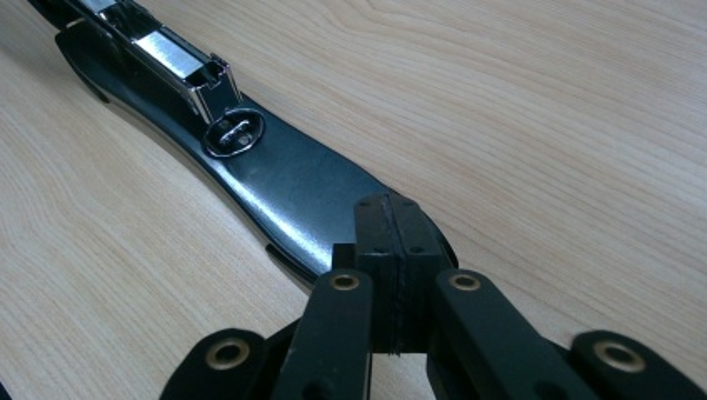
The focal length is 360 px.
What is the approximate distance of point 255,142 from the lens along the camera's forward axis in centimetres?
15.5

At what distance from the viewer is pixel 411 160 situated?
167 mm

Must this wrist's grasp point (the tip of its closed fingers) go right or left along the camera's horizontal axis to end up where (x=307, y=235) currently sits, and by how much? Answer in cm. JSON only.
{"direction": "left", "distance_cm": 2.5}

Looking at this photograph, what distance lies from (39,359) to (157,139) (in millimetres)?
101

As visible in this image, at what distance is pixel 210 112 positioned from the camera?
138 mm

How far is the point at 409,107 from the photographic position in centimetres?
18.3

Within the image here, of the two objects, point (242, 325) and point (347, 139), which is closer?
point (242, 325)

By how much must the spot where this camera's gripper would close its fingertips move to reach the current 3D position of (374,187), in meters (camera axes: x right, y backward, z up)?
(0.000, -0.031, 0.014)

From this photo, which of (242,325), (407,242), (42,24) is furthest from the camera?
(42,24)

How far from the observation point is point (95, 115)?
0.613 feet

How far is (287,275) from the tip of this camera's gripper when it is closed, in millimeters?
49

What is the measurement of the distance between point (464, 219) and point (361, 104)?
7.9 cm

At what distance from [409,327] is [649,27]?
0.245m

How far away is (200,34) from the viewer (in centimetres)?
21.9

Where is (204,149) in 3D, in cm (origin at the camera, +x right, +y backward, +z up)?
(-6.3, -15.3, 2.2)

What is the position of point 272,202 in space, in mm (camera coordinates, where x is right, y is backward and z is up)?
(-31, -141, -1)

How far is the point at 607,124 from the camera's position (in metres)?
0.174

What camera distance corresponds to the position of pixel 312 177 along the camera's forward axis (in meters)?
0.146

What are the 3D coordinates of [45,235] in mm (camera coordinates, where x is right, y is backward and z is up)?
(-130, -153, -15)

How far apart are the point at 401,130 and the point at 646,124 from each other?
0.118 meters

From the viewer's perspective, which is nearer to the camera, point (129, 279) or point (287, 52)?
point (129, 279)

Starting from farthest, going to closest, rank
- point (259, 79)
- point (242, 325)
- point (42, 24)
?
point (42, 24), point (259, 79), point (242, 325)

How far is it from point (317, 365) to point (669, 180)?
183 mm

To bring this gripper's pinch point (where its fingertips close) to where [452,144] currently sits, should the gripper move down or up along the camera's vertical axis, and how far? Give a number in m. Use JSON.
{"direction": "up", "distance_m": 0.035}

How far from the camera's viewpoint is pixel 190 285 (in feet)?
0.459

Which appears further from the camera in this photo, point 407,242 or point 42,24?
point 42,24

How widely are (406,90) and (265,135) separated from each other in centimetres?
7.9
